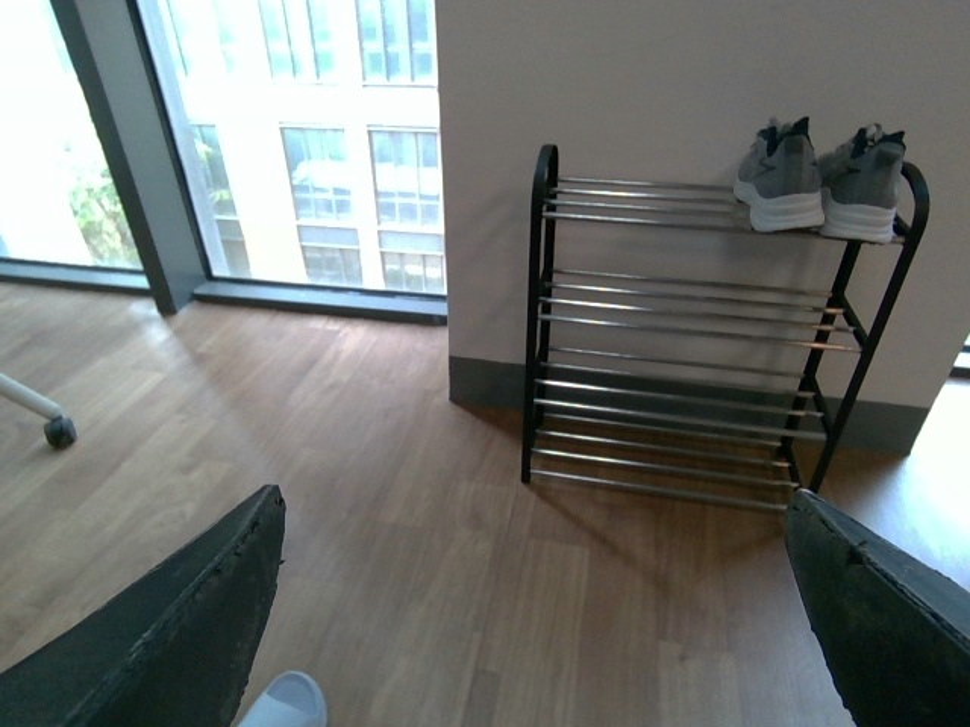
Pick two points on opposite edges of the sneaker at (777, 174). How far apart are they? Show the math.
True span ≈ 10.6 cm
Edge pixels: (737, 179), (817, 170)
Span in the image = sqrt((817 - 737)^2 + (179 - 170)^2) = 81 px
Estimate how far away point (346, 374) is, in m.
1.33
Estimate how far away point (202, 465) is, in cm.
108.1
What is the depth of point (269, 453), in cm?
110.9
